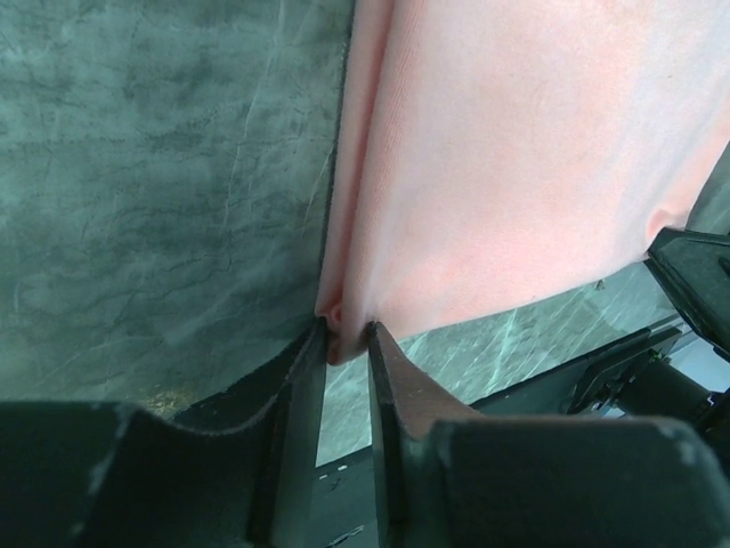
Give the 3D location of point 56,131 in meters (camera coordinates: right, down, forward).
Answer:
(-0.056, -0.026, 0.081)

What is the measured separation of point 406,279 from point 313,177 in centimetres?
5.0

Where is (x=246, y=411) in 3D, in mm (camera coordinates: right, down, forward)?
(-20, 23, 75)

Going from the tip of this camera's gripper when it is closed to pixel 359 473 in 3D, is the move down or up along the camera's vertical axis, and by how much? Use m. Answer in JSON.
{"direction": "down", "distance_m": 0.082}

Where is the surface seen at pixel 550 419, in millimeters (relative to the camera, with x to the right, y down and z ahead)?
(14, 11, 34)

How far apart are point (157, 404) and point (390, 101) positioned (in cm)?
10.6

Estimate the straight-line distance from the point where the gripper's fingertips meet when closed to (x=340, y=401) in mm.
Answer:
48

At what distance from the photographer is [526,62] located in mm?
126

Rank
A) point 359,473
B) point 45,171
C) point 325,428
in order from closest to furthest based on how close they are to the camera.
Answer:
1. point 45,171
2. point 325,428
3. point 359,473

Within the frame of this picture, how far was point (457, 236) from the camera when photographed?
0.502 feet

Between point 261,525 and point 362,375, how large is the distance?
11.5cm

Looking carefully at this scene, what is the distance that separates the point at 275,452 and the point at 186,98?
0.232 ft

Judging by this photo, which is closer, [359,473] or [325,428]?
[325,428]

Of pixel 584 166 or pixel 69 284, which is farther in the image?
pixel 584 166

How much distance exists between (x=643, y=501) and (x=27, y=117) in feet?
0.330

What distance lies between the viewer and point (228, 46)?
0.293ft

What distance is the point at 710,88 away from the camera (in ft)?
0.625

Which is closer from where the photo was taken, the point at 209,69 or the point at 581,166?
the point at 209,69

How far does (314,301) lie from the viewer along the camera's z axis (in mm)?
143

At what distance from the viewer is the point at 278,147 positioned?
0.108m

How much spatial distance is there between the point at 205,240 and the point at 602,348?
36.1 cm

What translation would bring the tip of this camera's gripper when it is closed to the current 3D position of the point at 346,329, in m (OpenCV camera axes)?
(0.000, -0.001, -0.006)

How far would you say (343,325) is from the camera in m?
0.143

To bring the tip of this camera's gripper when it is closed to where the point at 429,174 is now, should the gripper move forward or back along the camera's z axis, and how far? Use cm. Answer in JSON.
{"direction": "back", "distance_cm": 1.9}

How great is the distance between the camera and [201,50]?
87mm

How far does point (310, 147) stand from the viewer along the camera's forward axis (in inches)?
4.43

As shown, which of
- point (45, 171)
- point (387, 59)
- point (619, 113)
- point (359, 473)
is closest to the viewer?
point (45, 171)
